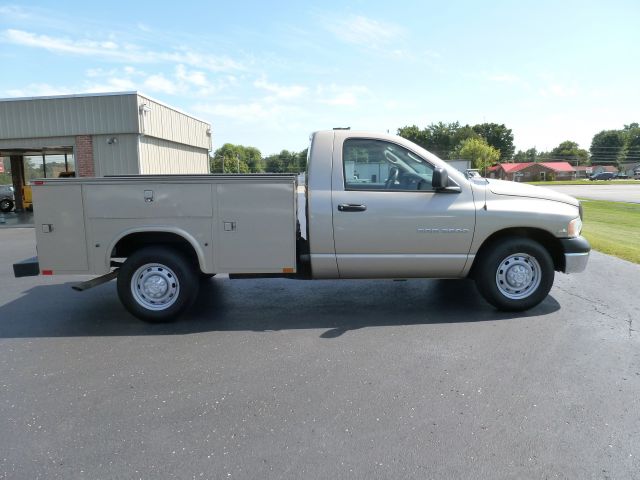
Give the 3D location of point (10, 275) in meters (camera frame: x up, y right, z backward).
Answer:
(-0.61, -5.31, -8.23)

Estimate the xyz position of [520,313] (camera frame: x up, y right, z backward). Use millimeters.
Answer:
(-866, 2364, -5652)

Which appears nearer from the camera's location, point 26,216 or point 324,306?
point 324,306

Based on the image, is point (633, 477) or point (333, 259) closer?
point (633, 477)

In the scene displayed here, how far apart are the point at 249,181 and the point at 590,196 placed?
34.0 metres

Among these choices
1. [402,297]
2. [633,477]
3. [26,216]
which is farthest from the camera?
[26,216]

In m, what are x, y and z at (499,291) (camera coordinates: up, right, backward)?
(-0.60, 2.08, -5.56)

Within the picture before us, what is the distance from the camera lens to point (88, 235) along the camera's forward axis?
521cm

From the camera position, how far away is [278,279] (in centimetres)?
763

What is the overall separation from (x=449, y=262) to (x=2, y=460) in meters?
4.41

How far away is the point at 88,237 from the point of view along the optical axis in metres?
5.21

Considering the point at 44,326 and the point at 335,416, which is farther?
the point at 44,326

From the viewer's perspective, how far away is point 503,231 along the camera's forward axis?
18.4 ft

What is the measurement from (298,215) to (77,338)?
2.72 meters

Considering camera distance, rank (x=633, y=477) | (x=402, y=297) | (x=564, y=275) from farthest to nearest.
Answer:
1. (x=564, y=275)
2. (x=402, y=297)
3. (x=633, y=477)

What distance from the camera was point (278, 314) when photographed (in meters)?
5.78

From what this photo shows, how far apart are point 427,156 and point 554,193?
67.3 inches

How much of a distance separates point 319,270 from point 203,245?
1.33m

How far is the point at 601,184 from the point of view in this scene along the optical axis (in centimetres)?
6700

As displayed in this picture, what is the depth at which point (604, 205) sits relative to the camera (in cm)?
2380

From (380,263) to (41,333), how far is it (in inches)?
149

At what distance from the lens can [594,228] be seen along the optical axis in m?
13.9

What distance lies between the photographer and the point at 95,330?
17.3 feet
